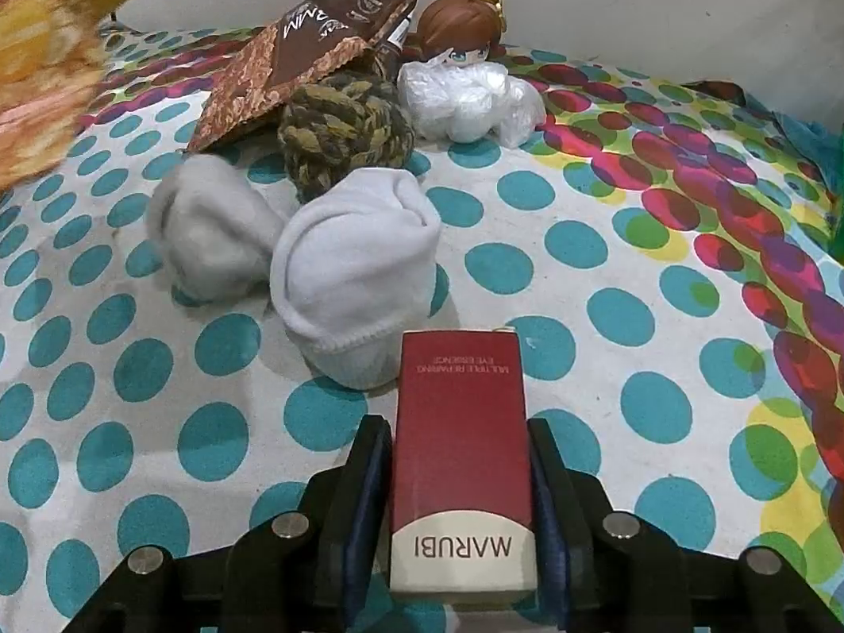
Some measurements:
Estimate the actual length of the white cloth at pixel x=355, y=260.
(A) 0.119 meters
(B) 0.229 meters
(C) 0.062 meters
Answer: C
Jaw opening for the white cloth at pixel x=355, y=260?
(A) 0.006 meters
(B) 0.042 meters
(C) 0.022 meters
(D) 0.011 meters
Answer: B
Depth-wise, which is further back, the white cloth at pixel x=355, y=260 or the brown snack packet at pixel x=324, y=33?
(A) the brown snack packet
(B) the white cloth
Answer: A
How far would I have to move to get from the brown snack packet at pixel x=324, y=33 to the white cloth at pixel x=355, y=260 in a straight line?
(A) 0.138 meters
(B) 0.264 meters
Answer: A
